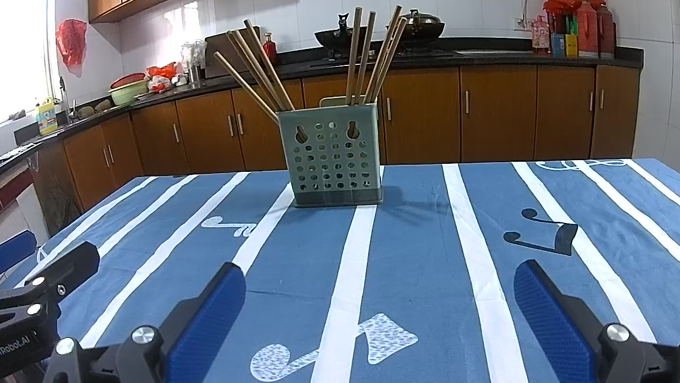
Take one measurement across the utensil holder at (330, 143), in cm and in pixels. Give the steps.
Physical size ≈ 12.9 cm
Edge pixels: (284, 154), (378, 148)
Size in pixels = √((378 − 284)² + (154 − 148)²) = 94 px
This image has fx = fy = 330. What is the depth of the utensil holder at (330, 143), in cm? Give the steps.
Distance from the camera = focal length × physical size / size in pixels = 330 × 12.9 / 94 = 45.3 cm
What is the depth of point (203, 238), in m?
0.392
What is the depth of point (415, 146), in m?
1.609
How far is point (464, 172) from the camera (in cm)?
54.4
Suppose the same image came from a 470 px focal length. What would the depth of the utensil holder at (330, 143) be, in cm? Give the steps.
Distance from the camera = focal length × physical size / size in pixels = 470 × 12.9 / 94 = 64.5 cm
